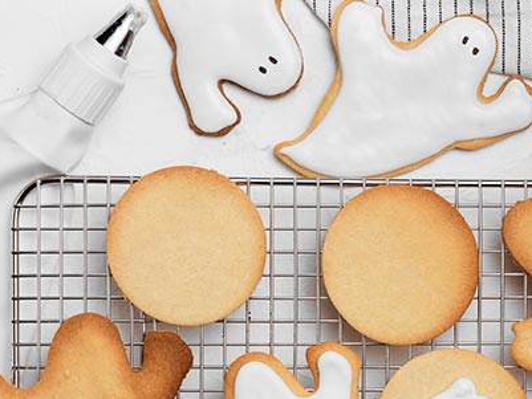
Seen from the camera, the point at x=60, y=289 lies at a depth of 75 centimeters.
The distance from the round sugar cookie seen at x=186, y=245 to the wire cooling rack seen at x=287, y=336 is 7 centimeters.
The distance between the lens and the round sugar cookie seen at x=186, y=245 is 73 centimeters.
The depth of the wire cooling rack seen at x=287, y=336 is 76 centimeters.
The vector from the point at x=360, y=20 to the point at x=60, y=289 has a length of 19 centimeters.
The depth of the point at x=266, y=68 is 76 centimeters.
Looking through the camera, the point at x=360, y=20 is about 75 centimeters away.
In the real scene, the point at x=266, y=68 and the point at x=528, y=147 are separated by 13 centimeters, point to point.
